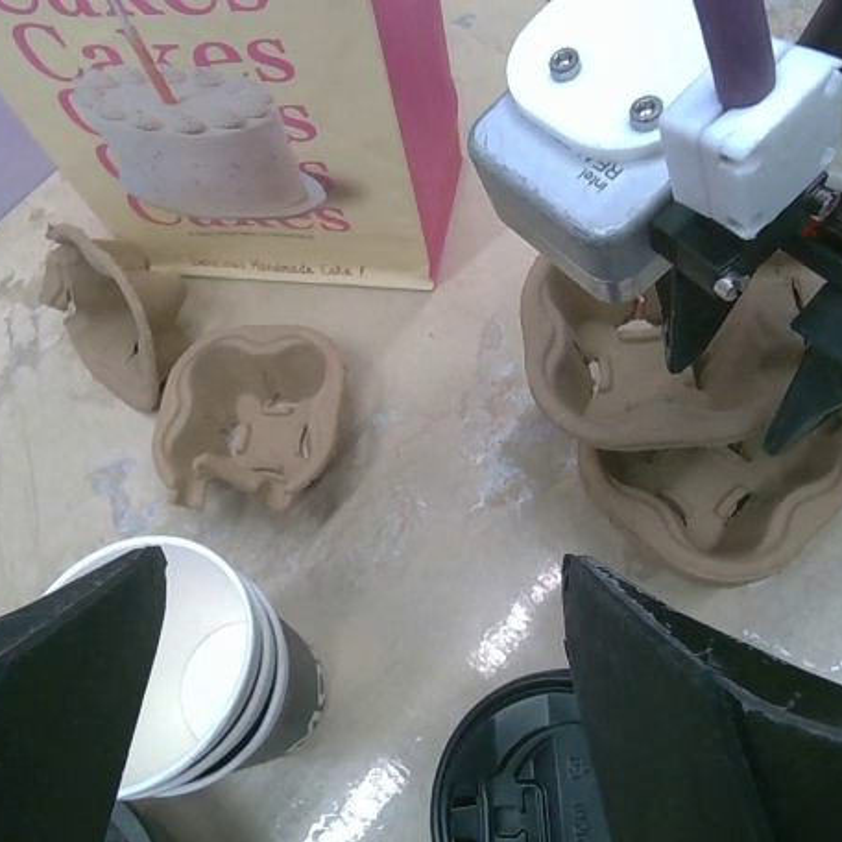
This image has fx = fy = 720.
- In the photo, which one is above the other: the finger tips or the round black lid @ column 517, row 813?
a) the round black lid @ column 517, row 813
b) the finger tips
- b
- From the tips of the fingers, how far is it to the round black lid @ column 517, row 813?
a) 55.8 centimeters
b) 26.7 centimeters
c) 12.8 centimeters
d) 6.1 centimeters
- c
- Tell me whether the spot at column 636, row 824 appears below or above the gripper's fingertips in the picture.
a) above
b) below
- b
